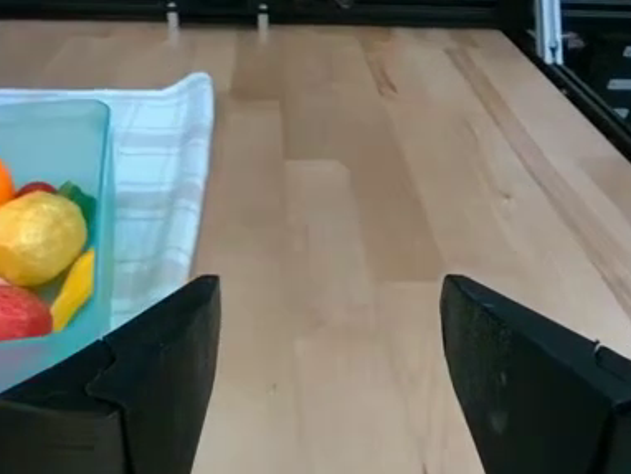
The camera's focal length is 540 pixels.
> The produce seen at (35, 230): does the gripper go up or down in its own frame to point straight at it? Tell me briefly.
Move down.
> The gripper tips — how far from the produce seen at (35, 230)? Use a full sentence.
The gap from the gripper tips to the produce seen at (35, 230) is around 214 millimeters.
